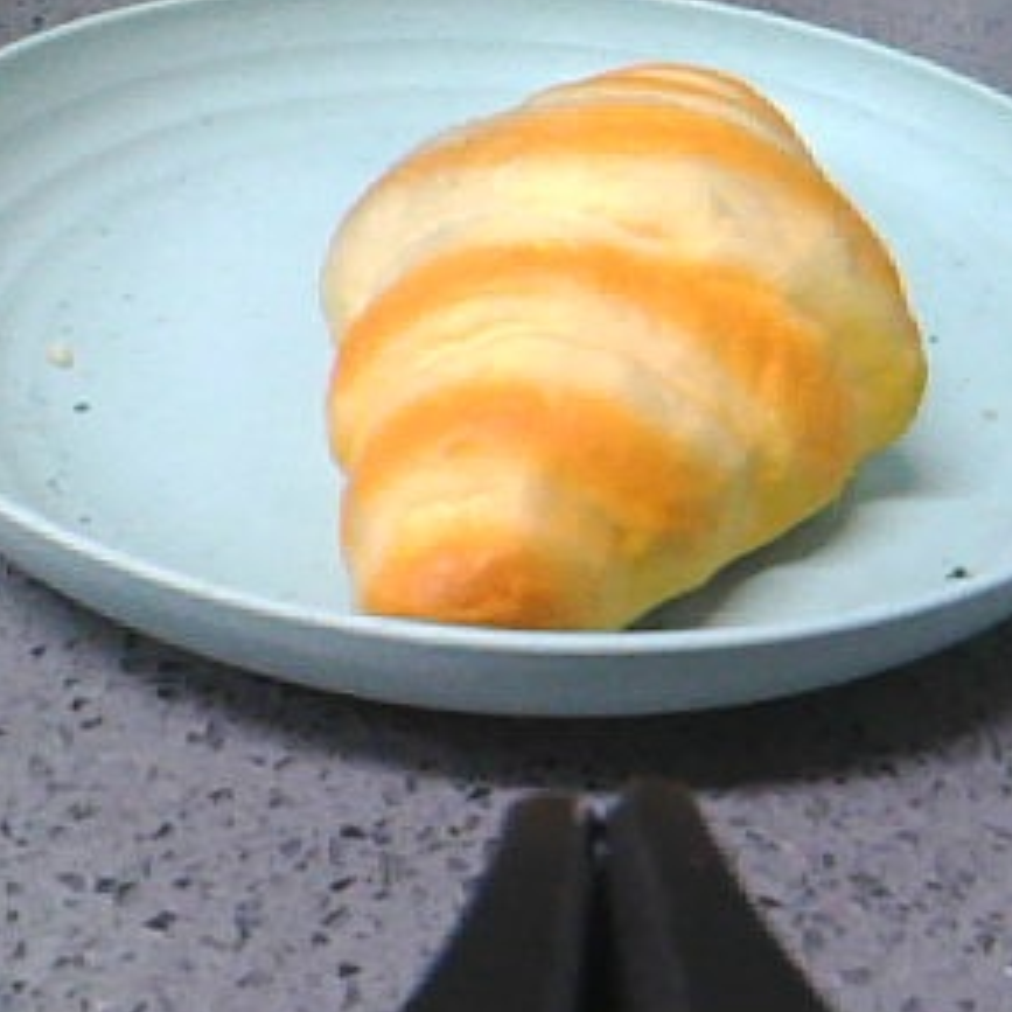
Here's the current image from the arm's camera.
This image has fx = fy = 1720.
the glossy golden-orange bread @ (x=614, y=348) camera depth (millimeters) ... 204
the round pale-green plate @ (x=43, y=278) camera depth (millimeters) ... 270
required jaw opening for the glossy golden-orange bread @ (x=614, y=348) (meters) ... 0.08
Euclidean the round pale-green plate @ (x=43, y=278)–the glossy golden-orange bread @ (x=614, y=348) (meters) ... 0.11
